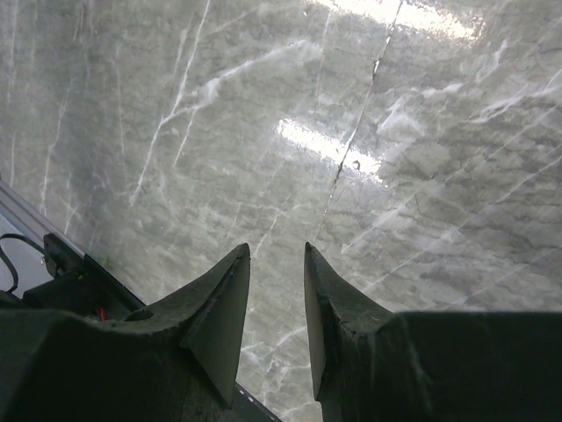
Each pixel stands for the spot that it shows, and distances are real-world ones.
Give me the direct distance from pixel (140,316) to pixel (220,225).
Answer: Roughly 21.7 cm
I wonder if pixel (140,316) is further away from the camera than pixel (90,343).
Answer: Yes
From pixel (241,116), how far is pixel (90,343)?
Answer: Roughly 22.2 cm
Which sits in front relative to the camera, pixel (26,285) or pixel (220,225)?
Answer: Pixel (220,225)
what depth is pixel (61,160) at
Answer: Roughly 40.5 cm
